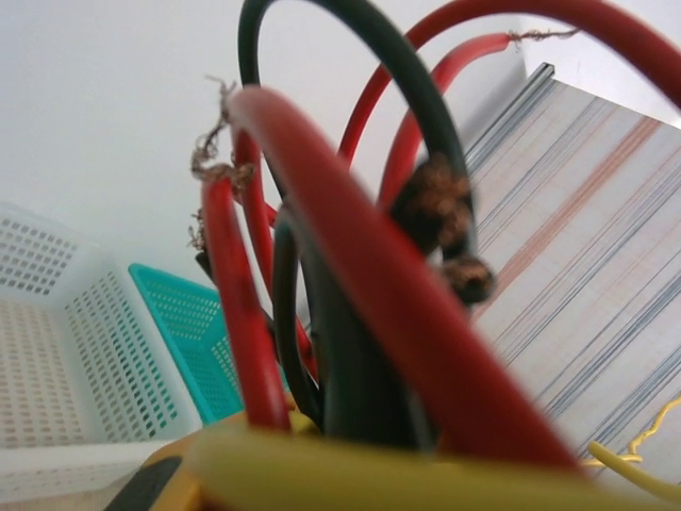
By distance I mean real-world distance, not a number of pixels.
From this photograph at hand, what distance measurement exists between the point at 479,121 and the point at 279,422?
105.9 cm

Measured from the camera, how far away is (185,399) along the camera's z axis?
0.44 m

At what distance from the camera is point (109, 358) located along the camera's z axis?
0.49 m

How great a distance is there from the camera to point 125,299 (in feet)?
1.75

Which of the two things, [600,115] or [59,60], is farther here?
[600,115]

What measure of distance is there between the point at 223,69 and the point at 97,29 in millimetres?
166

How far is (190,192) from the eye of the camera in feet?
2.24

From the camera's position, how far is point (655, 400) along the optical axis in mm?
673

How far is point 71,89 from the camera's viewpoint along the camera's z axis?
0.51 m

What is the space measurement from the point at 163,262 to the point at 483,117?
79.7cm

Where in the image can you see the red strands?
[229, 245]

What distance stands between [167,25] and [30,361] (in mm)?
440

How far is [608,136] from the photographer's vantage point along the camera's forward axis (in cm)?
85.2

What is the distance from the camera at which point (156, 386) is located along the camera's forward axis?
1.491 ft

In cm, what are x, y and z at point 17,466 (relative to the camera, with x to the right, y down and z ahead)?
(-20.4, 13.7, 26.3)

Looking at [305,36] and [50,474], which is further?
[305,36]

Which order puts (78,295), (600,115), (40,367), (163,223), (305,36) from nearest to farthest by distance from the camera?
1. (40,367)
2. (78,295)
3. (305,36)
4. (163,223)
5. (600,115)

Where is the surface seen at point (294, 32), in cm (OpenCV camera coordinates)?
(-6.4, -33.4, 62.6)
